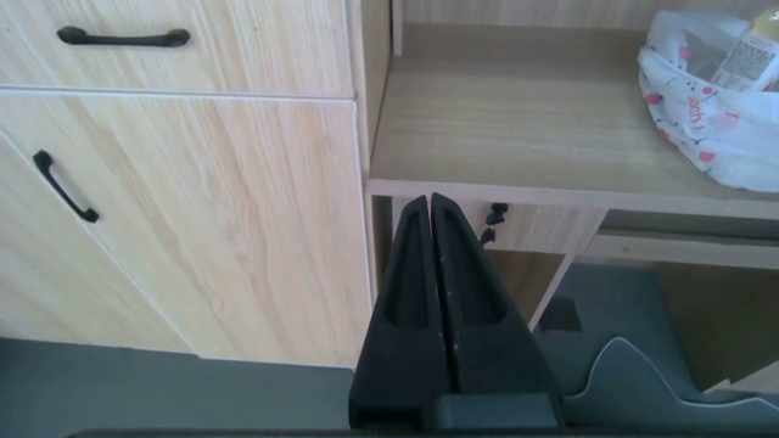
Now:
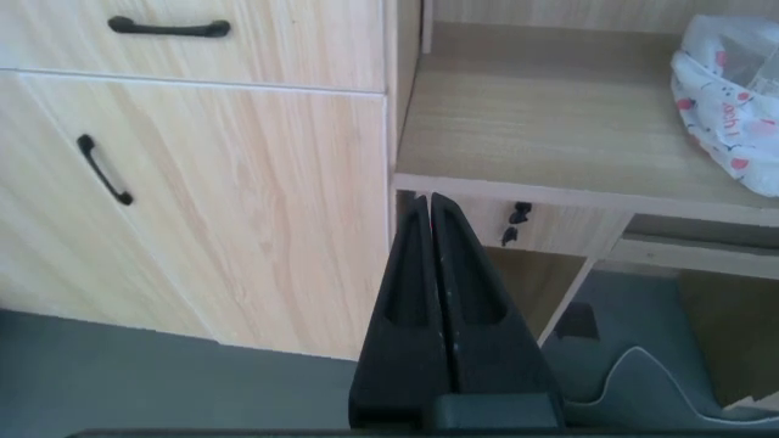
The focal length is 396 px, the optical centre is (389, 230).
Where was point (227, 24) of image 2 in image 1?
[185, 33]
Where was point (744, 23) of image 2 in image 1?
[704, 19]
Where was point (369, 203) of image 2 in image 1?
[345, 210]
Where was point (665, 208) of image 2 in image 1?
[638, 203]
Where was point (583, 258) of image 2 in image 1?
[562, 255]
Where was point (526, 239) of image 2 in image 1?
[504, 239]
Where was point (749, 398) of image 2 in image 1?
[726, 381]
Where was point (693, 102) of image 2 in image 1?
[660, 97]
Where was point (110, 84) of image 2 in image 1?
[65, 98]
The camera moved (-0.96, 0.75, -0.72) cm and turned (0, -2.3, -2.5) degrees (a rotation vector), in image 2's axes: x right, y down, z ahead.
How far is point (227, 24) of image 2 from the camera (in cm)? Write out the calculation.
Match in image 1: (185, 33)
Lens distortion: small
Corrected for the turn = (185, 33) rotated by (0, 2.3, 2.5) degrees = (213, 29)
Parallax in x = 213 − 227 = -14 px
Pixels from centre = 213 − 389 = -176 px
Depth = (focal length × move right − pixels from centre × move ahead) ÷ parallax = (396 × (-0.96) − (-176) × (-0.72)) ÷ (-14) = (-380.16 − 126.72) ÷ (-14) = -506.88 ÷ (-14) = 36.2 cm
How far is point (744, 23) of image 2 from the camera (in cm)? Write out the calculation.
Match in image 1: (704, 19)
Lens distortion: small
Corrected for the turn = (704, 19) rotated by (0, 2.3, 2.5) degrees = (740, 27)
Parallax in x = 740 − 744 = -4 px, too small to triangulate
Depth by eye ≈ 55.9 cm
